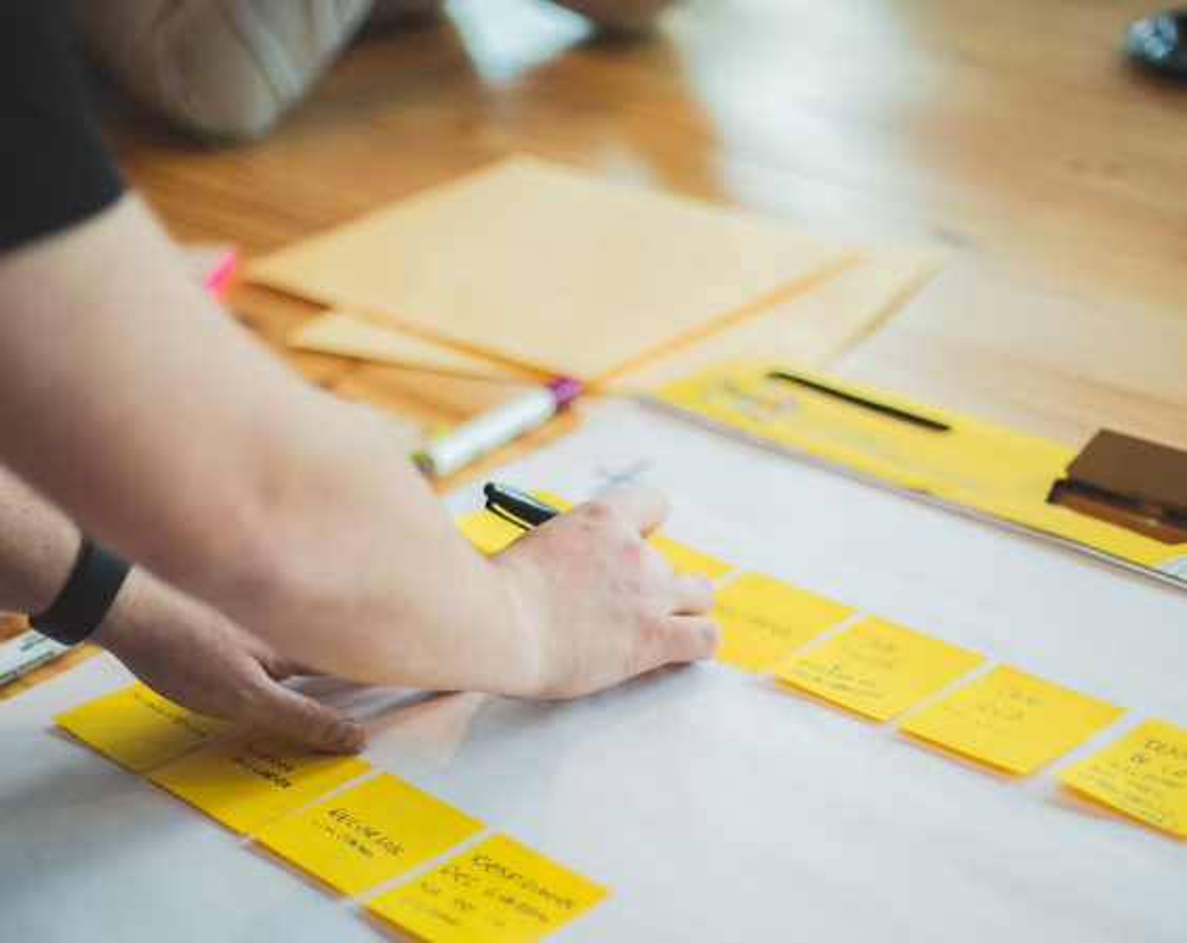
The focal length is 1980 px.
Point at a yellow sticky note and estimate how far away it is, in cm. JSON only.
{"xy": [369, 832], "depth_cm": 90.8}
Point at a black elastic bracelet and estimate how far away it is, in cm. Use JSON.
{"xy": [83, 596], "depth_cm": 96.0}
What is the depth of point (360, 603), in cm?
77.5
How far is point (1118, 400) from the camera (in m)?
1.199
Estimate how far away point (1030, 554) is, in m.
1.066
